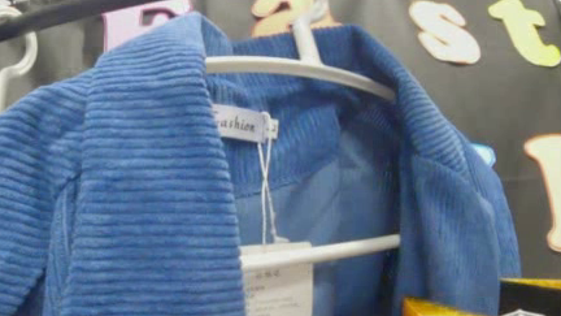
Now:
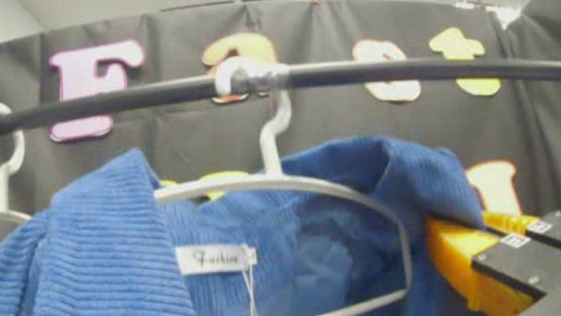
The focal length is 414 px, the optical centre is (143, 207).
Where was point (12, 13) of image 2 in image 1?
out of view
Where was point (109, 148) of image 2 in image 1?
hidden
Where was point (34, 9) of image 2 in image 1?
out of view
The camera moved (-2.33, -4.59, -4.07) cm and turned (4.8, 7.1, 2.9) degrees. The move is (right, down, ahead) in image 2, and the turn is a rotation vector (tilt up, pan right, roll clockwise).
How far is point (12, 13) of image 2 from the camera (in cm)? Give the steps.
In image 1: out of view, so can't triangulate
Depth ≈ 219.6 cm
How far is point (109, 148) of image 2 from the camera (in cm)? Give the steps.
In image 1: hidden, so can't triangulate
Depth ≈ 103.7 cm
